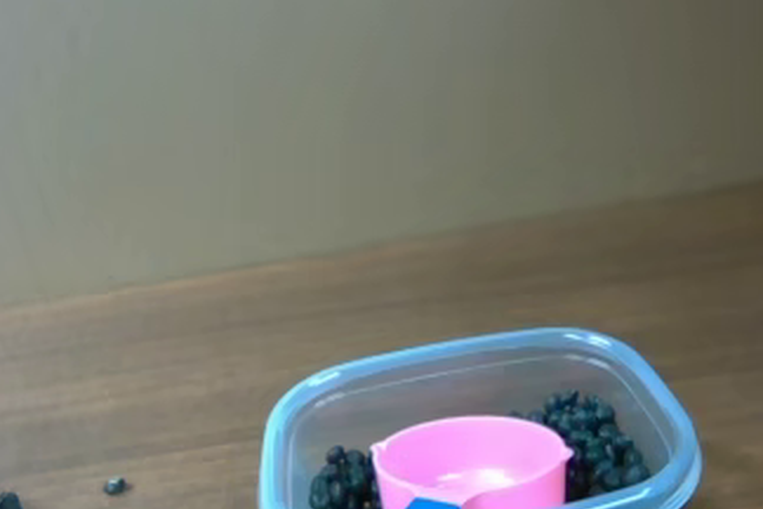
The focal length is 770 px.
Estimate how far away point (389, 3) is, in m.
0.56
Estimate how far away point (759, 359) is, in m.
0.43
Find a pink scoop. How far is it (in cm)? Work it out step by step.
Position in the image: (469, 463)
Edge pixels: (379, 489), (568, 450)
Size in pixels = √((568 - 379)² + (489 - 450)²) = 193 px
Real size ≈ 7.4 cm
Distance = focal length · real size / size in pixels = 770 · 7.4 / 193 = 29.5 cm
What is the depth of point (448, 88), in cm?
59.2
